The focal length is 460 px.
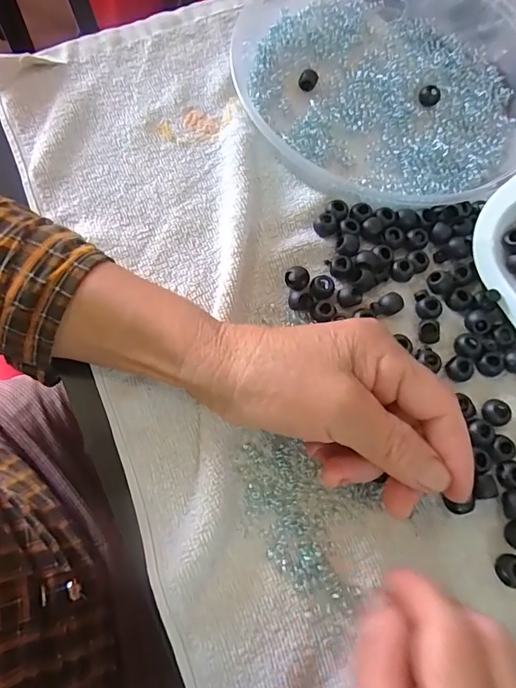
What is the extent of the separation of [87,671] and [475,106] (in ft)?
1.638

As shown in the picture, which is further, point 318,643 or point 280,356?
point 318,643

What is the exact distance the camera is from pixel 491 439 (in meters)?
0.279

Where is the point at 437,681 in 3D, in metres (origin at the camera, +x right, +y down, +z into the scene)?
(0.064, 0.119, 0.184)

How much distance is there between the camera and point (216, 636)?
24.5 cm

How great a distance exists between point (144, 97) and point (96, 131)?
47 mm

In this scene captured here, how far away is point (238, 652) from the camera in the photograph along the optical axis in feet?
0.801

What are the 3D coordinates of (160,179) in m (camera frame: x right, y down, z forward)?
(-0.070, -0.118, 0.309)

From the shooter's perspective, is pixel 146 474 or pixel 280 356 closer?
pixel 280 356

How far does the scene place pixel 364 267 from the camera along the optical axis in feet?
0.963

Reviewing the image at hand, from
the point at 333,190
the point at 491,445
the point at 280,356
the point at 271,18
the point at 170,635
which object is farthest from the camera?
the point at 271,18

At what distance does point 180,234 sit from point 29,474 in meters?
0.246

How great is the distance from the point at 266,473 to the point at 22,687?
0.185 meters

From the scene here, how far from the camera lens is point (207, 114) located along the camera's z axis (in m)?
0.329

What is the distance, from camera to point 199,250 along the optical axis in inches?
11.76

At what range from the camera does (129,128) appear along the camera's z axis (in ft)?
1.039

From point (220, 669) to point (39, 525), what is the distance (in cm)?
17.0

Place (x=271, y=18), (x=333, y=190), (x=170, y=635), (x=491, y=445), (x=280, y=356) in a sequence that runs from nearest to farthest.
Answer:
(x=280, y=356) < (x=170, y=635) < (x=491, y=445) < (x=333, y=190) < (x=271, y=18)

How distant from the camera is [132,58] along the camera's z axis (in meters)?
0.338

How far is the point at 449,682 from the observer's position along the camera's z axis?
182 mm

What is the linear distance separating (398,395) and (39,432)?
343 millimetres

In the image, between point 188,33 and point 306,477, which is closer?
point 306,477

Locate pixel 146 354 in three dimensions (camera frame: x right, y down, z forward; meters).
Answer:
(-0.056, 0.003, 0.225)
